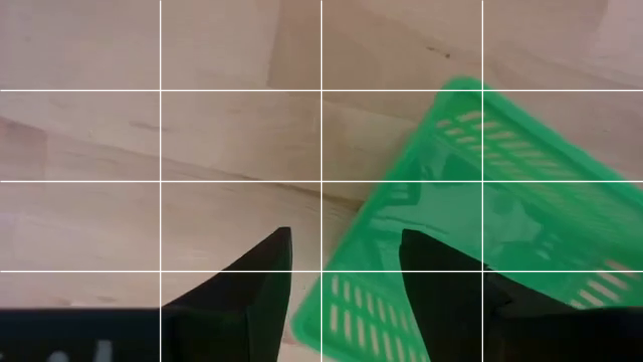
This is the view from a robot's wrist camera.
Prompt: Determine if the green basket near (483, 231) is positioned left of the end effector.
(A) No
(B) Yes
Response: (A)

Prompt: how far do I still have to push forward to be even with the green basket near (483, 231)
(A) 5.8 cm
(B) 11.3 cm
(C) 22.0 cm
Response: (A)

